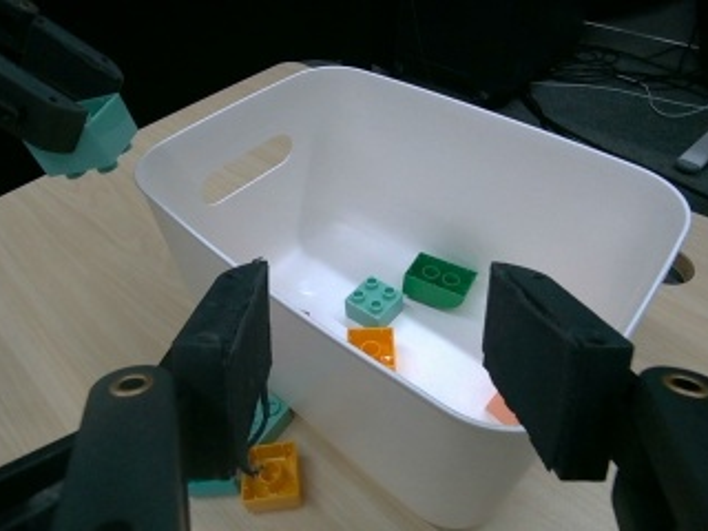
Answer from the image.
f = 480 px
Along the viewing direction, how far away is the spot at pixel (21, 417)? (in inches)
13
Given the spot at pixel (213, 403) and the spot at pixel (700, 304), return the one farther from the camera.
spot at pixel (700, 304)
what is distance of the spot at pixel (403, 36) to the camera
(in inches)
71
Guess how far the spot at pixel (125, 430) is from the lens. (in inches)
2
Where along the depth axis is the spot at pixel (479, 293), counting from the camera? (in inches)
15
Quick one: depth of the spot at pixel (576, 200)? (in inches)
11
